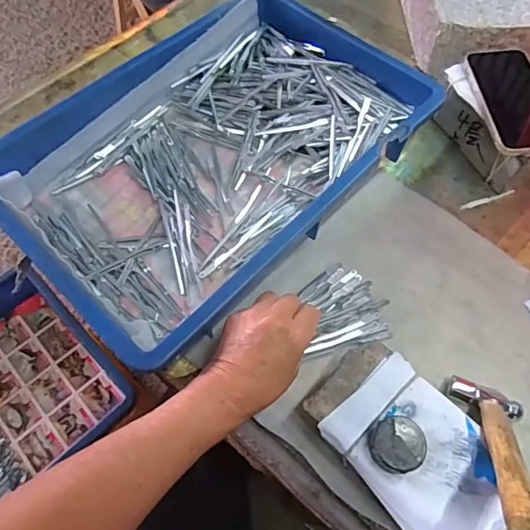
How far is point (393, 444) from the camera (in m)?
0.34
